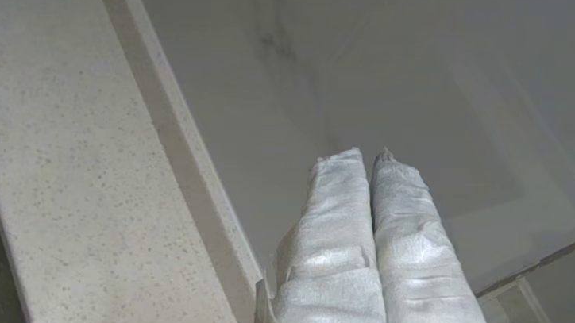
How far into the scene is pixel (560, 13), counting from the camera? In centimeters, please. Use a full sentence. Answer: In camera coordinates, pixel (560, 13) has a depth of 26.9cm.
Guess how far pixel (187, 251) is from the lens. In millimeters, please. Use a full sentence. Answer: The distance from the camera to pixel (187, 251) is 503mm.
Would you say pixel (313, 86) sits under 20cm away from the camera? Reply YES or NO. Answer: NO
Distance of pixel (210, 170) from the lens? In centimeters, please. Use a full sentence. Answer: In this image, the depth of pixel (210, 170) is roughly 51.1cm.
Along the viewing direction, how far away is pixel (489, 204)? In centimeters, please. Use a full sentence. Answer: Pixel (489, 204) lies at roughly 29.7cm from the camera.
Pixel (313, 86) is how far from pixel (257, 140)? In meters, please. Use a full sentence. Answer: The distance from pixel (257, 140) to pixel (313, 86) is 0.081m.
